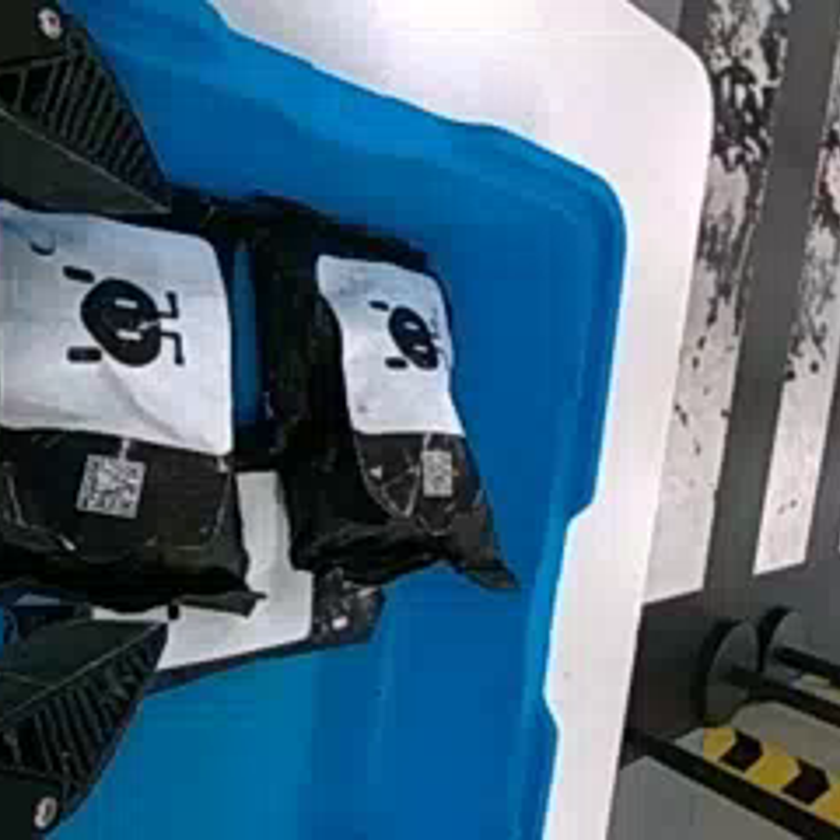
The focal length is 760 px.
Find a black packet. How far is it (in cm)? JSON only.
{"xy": [383, 488], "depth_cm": 22.5}
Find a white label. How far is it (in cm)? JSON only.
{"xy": [383, 299], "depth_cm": 25.9}
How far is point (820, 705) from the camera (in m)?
2.09
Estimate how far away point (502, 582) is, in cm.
26.9
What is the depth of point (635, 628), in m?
0.46
